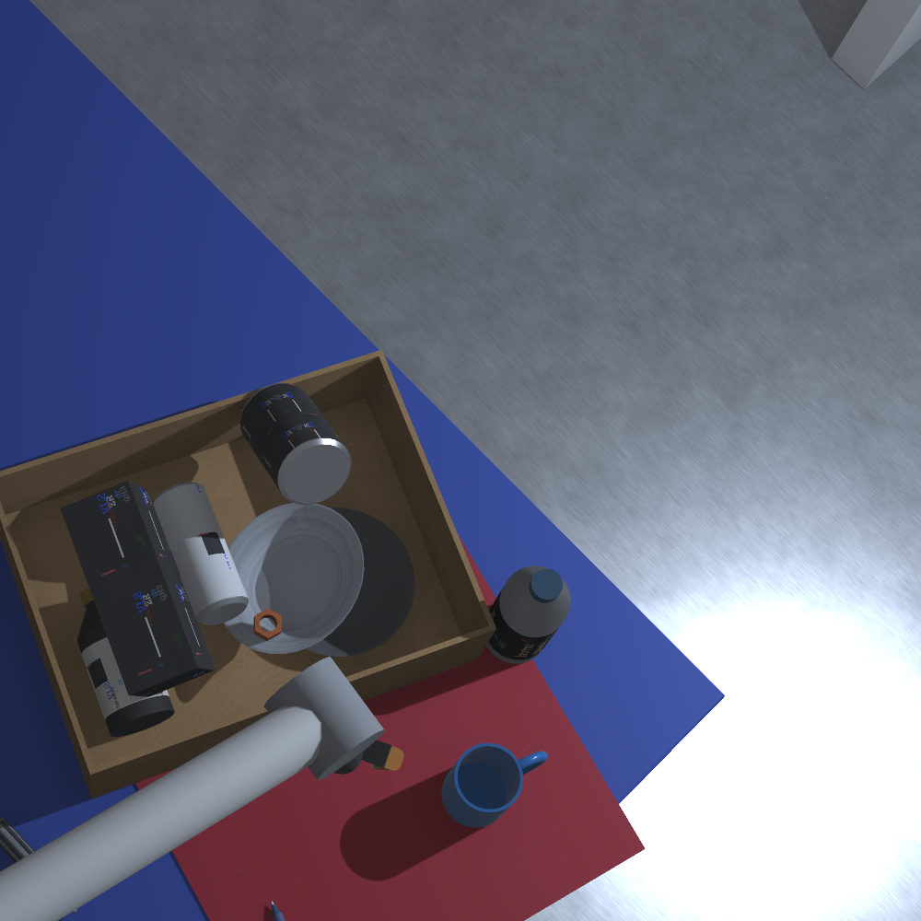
Estimate how far from the lens point <564, 599> is.
Answer: approximately 2.1 m
Need the closer of the can at pixel <201, 553> and point <847, 27> to the camera.
Answer: the can at pixel <201, 553>
3 m: is the bottle at pixel <528, 613> farther than that from the camera?
Answer: no
Report the depth value at the plate at pixel <297, 575>.
Answer: approximately 2.1 m
Tell me the distance from the camera to point <391, 347>.
Answer: approximately 3.1 m
